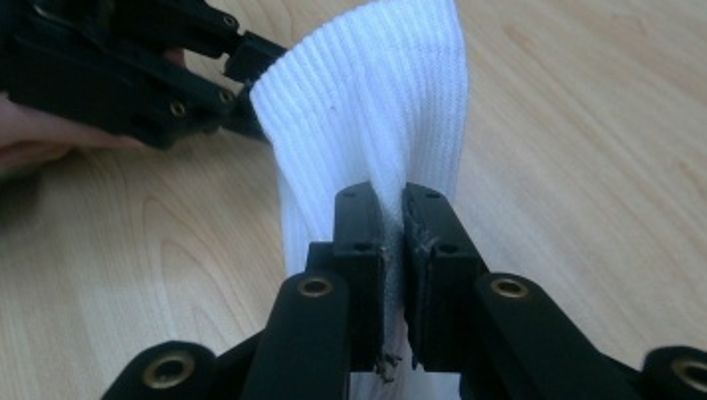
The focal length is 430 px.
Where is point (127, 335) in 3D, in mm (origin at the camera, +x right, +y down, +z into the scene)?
(-100, 60, 185)

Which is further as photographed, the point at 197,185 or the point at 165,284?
the point at 197,185

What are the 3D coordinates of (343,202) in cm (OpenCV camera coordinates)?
(-0.2, 0.1, 9.6)

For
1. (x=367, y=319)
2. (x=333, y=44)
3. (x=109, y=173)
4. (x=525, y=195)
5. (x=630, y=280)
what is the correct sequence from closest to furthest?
(x=367, y=319)
(x=333, y=44)
(x=630, y=280)
(x=525, y=195)
(x=109, y=173)

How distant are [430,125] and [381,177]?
2.7 centimetres

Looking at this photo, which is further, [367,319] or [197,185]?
[197,185]

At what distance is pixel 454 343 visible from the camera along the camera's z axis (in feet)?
0.262

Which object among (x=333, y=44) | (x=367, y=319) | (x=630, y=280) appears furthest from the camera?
(x=630, y=280)

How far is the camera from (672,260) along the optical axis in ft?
0.605

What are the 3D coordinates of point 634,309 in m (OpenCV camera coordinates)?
(0.114, 0.045, 0.176)

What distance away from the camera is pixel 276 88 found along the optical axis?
0.123 meters

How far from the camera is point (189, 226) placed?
208mm

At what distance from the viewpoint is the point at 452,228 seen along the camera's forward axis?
8.5 centimetres

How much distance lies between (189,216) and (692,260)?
0.227 meters

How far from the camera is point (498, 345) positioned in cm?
6.2

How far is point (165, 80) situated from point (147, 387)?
12.4cm

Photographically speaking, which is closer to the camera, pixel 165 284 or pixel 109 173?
pixel 165 284

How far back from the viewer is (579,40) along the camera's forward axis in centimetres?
24.5

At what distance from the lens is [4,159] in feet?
0.587

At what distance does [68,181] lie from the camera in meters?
0.226

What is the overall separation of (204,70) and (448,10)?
181 mm

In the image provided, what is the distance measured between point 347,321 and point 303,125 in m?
0.070

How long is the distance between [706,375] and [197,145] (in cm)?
22.4
